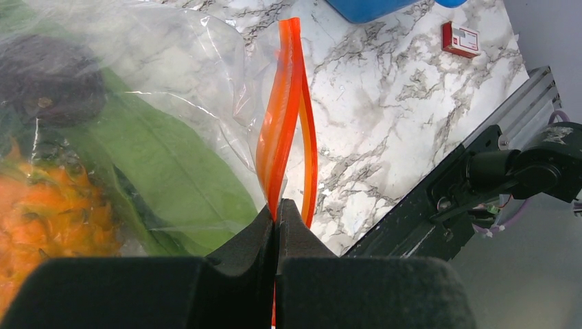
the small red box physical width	4.2 cm.
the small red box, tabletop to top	1.6 cm.
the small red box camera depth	42.9 cm.
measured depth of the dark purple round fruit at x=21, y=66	21.4 cm.
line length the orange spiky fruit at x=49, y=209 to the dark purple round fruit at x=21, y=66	11.4 cm.
